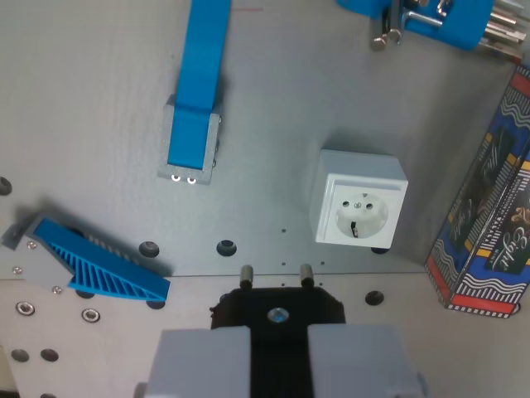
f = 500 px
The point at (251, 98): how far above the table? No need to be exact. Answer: 0 inches
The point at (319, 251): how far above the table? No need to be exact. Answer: 0 inches
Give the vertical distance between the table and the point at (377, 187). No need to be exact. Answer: 2 inches
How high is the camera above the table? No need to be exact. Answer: 15 inches
